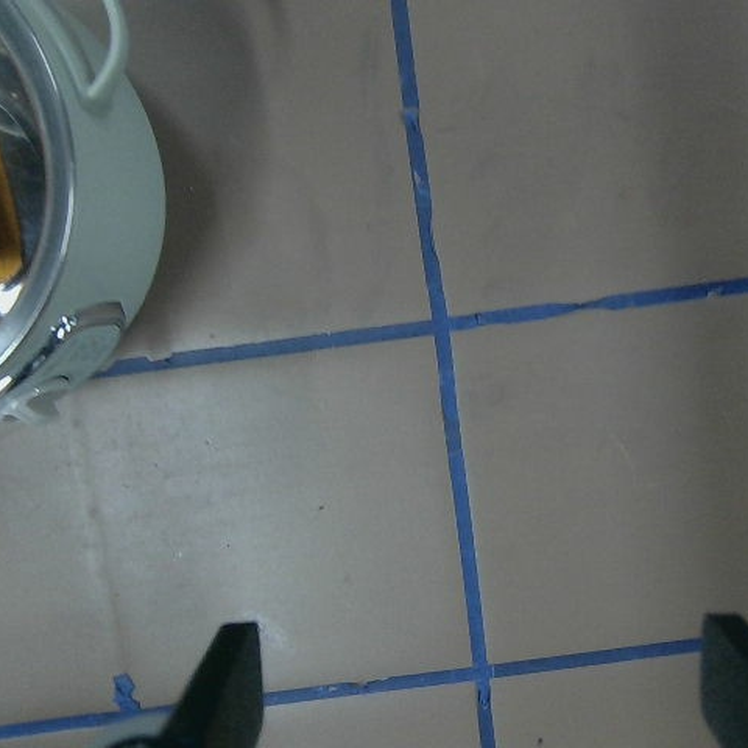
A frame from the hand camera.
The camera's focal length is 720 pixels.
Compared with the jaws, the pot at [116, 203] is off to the left.
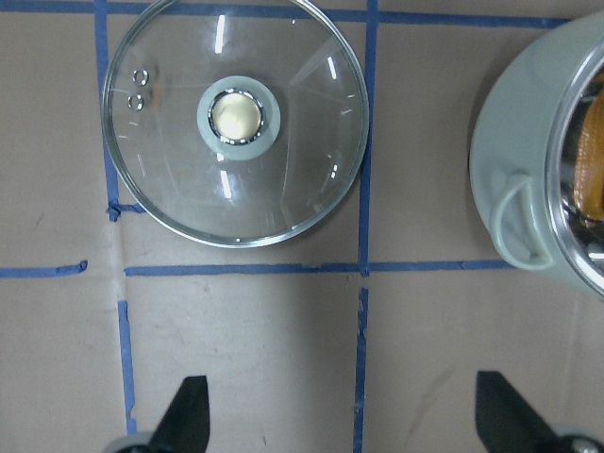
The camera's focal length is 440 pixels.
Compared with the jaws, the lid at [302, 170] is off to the left.
